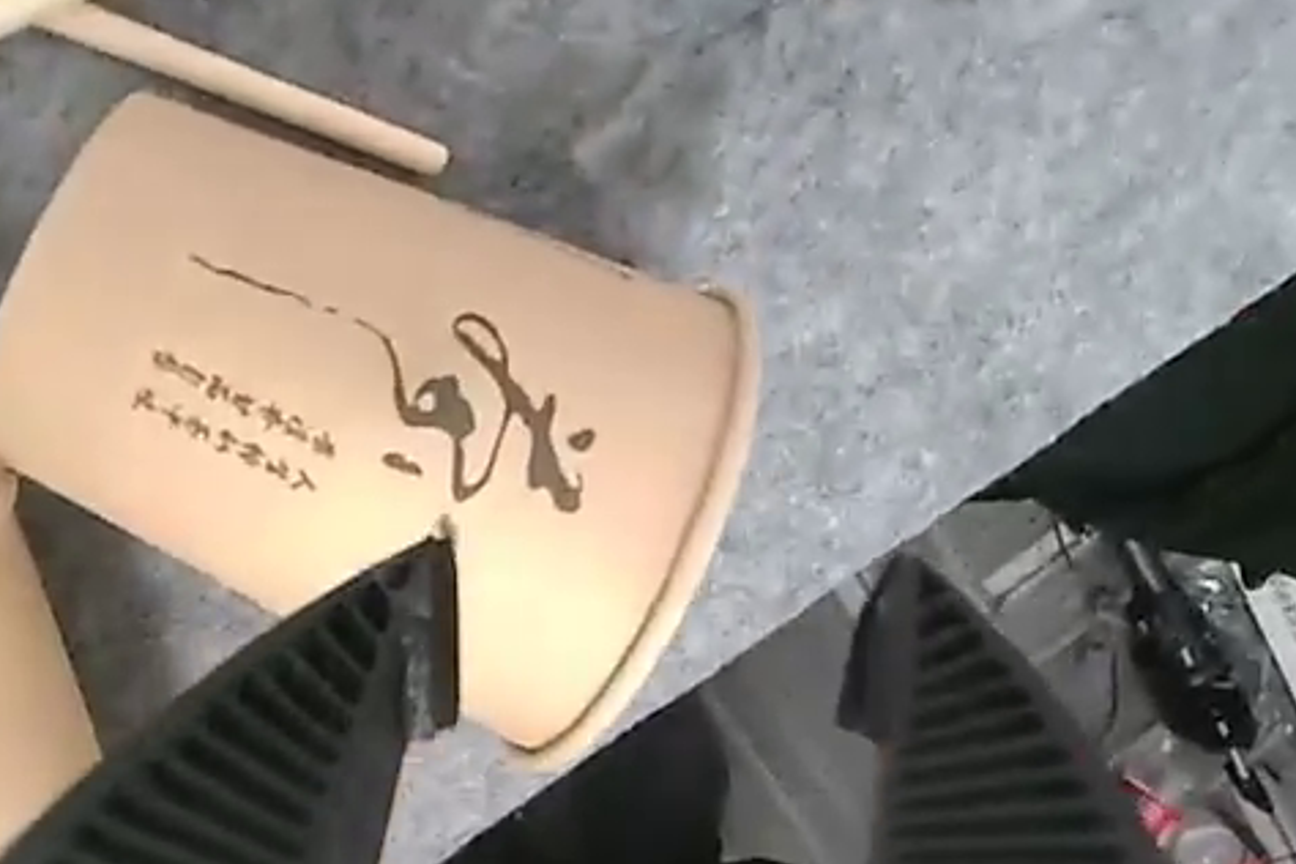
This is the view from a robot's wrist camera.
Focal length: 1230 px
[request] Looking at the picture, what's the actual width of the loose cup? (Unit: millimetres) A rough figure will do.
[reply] 57
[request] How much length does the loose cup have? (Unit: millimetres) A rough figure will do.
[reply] 90
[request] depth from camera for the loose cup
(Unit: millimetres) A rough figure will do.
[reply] 143
